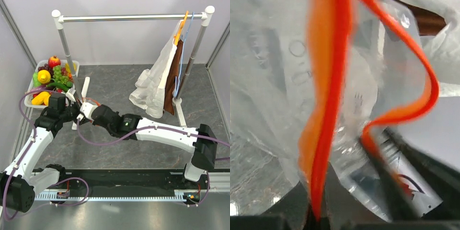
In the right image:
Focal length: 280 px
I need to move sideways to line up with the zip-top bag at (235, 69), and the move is 4 inches left.
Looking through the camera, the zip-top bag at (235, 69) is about 12 inches away.
